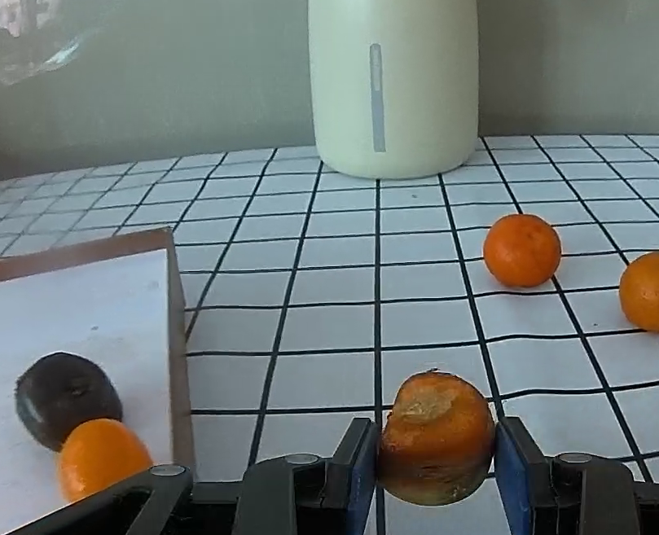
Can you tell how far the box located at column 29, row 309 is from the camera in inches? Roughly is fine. I'd estimate 11 inches.
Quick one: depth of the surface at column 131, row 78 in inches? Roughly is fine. Its depth is about 23 inches.
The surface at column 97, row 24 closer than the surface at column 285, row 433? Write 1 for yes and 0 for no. 0
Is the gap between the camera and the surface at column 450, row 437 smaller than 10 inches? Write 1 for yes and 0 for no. 1
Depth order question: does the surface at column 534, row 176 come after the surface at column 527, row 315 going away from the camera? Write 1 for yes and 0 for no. 1
